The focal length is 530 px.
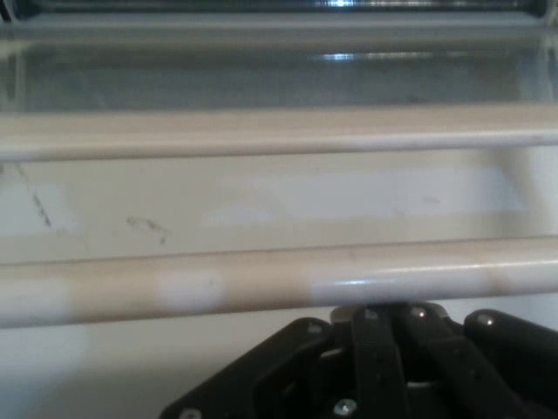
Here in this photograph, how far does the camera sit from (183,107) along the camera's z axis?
370mm

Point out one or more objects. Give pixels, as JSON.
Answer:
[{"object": "pale handle bar", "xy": [280, 282]}]

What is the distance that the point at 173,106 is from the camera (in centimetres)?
37.0
